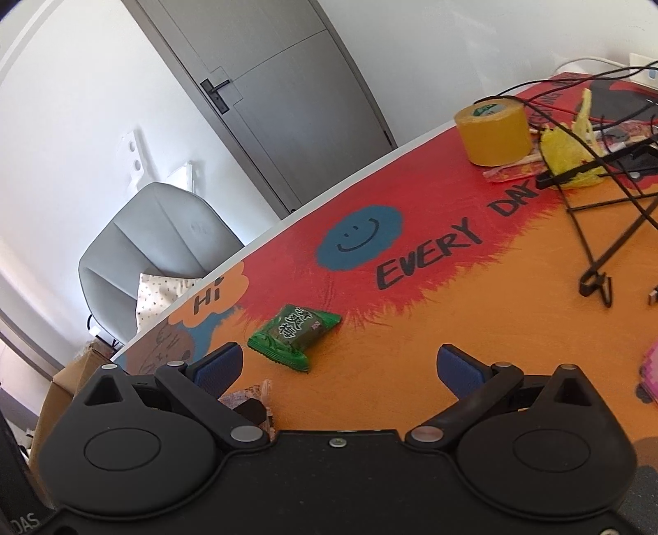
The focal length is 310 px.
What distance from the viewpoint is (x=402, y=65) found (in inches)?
39.74

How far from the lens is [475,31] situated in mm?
538

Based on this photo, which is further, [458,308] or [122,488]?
[458,308]

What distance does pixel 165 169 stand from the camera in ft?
4.788

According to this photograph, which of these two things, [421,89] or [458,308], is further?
[421,89]

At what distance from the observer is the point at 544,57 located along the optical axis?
0.410 metres

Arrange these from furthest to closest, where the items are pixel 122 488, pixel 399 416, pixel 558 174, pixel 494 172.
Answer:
1. pixel 494 172
2. pixel 558 174
3. pixel 399 416
4. pixel 122 488

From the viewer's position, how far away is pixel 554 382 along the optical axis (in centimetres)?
7.0

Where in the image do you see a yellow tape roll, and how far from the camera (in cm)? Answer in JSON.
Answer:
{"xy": [493, 129], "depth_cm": 23.7}

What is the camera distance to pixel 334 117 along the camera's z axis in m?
1.584

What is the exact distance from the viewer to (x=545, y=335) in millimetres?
142

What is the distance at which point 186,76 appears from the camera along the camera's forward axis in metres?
1.225

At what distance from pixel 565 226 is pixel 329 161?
1674 millimetres

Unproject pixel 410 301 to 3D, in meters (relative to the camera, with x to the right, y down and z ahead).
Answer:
(0.051, 0.021, 0.211)

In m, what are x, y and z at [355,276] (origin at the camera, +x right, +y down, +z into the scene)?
(0.014, 0.005, 0.258)

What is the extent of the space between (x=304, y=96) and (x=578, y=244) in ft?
5.395

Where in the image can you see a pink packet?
(649,370)

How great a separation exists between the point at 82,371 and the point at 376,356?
0.256m

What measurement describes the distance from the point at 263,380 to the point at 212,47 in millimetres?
1676
